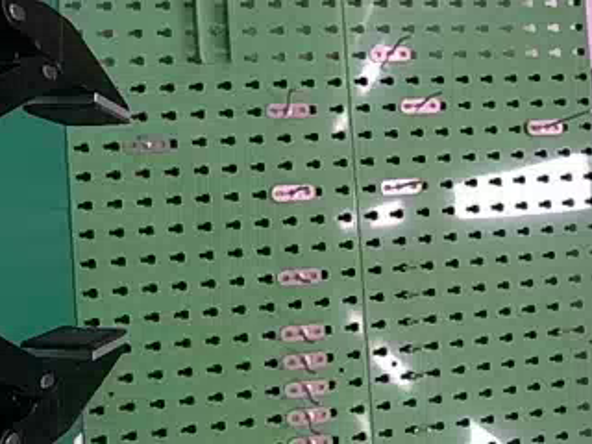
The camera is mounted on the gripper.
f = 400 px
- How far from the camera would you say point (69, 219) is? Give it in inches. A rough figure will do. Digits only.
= 32
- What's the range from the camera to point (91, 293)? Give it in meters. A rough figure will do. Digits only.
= 0.82
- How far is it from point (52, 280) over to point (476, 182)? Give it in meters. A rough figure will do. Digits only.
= 0.91
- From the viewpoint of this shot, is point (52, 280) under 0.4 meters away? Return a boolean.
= false
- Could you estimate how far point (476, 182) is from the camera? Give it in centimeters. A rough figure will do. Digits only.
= 89
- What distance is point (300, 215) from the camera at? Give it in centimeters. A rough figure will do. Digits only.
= 85
